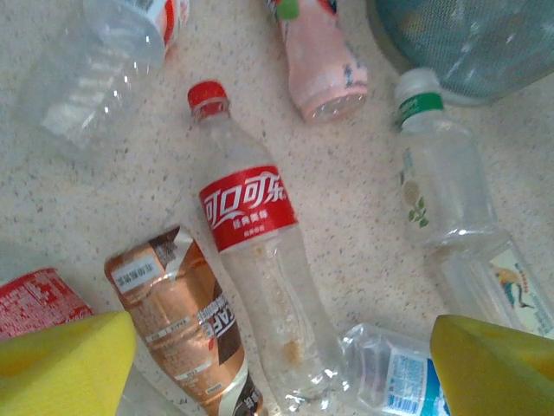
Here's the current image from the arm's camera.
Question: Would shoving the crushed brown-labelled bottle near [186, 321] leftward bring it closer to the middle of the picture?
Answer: no

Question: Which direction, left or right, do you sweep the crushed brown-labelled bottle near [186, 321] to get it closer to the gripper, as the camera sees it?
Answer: right

